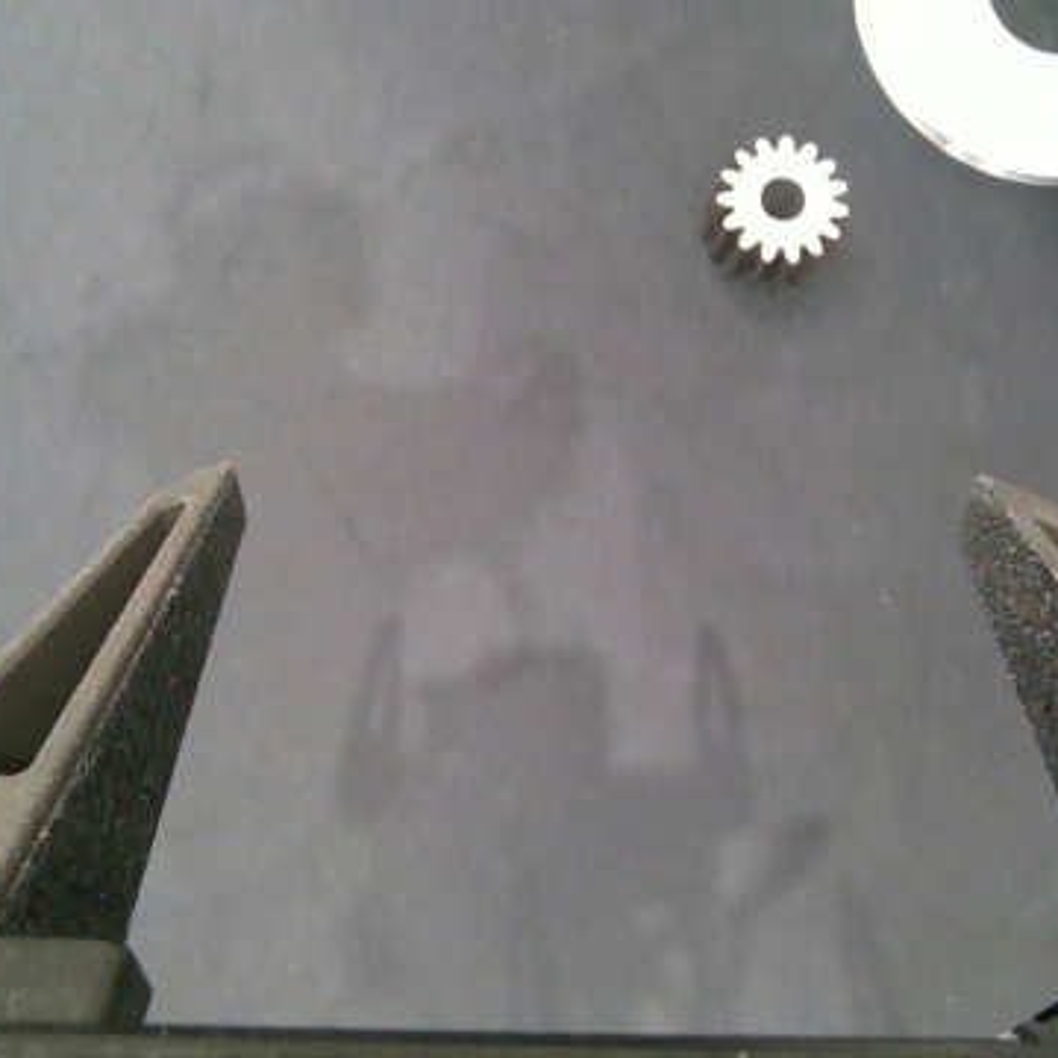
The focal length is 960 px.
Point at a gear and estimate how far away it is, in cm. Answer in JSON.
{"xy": [774, 210], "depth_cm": 31.4}
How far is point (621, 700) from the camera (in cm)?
31.2
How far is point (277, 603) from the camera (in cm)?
31.1
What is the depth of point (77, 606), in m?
0.09
